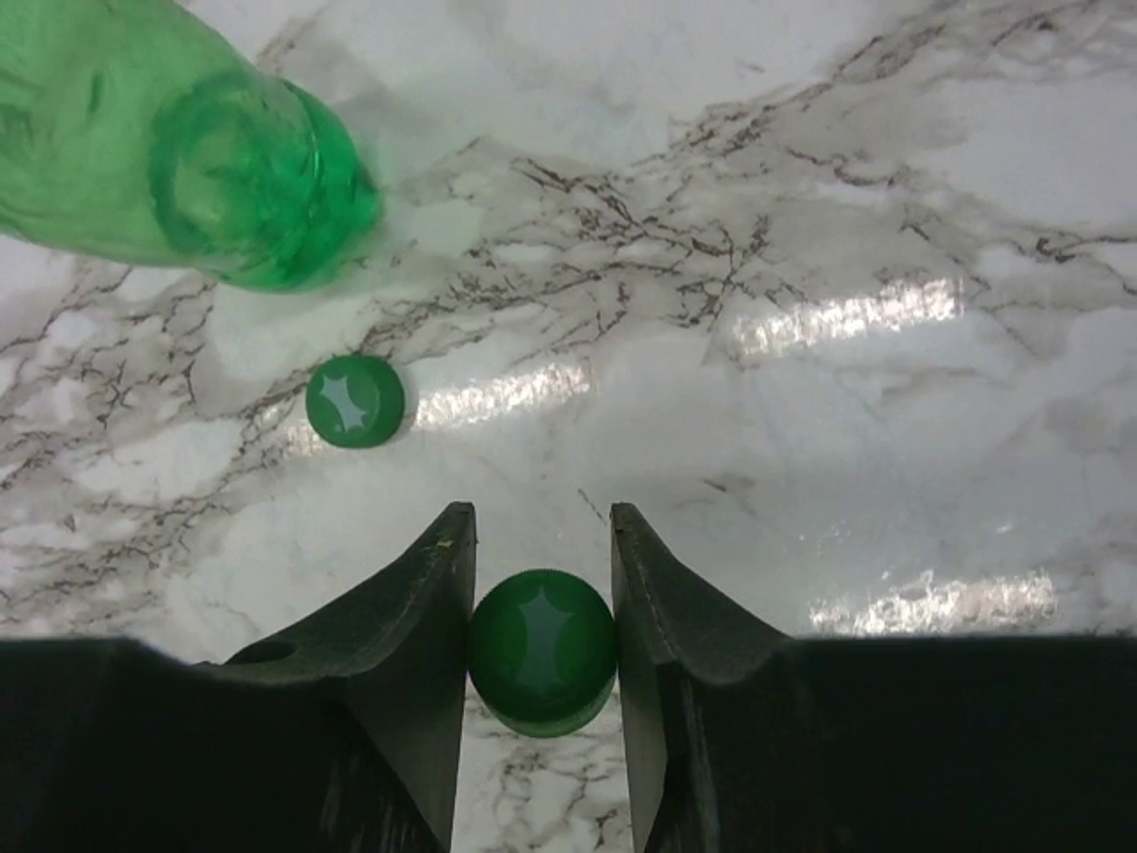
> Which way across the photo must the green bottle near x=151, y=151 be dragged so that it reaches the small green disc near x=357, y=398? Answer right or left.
right
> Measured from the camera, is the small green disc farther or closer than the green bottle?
farther
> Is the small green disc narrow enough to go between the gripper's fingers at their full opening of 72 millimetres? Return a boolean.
True
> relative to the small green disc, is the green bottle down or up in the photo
up
